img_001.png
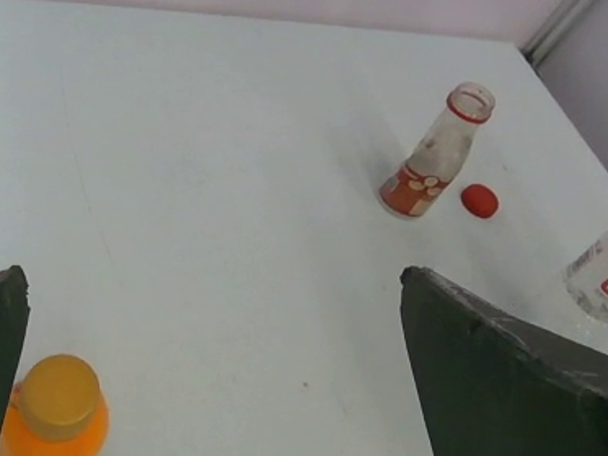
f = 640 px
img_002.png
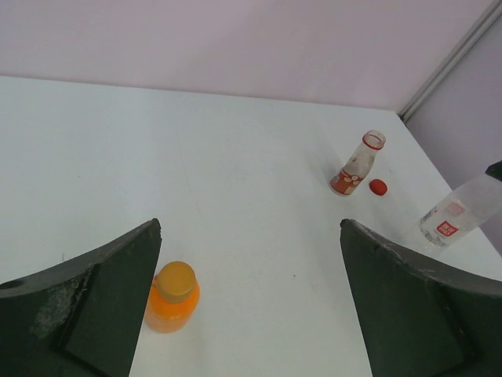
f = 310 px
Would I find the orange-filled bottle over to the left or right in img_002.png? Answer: Left.
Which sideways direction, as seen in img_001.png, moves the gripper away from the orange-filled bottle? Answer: Right.
